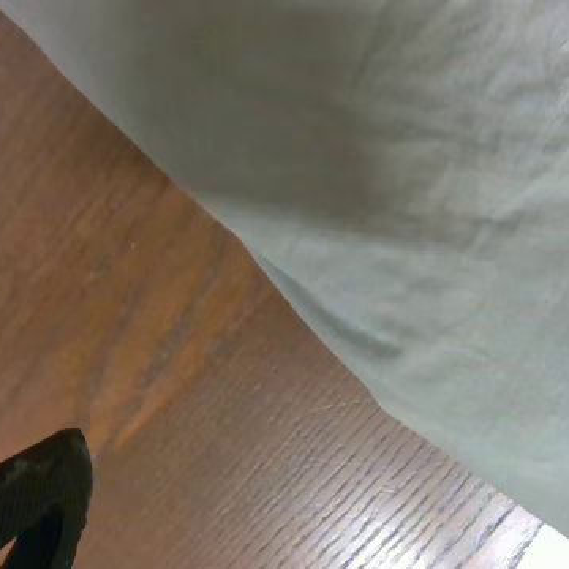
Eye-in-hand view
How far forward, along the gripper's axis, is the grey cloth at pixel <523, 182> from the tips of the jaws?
11.2 centimetres
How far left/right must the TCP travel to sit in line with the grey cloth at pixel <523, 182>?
right by 6.6 centimetres
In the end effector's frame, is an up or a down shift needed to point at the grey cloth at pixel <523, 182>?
up
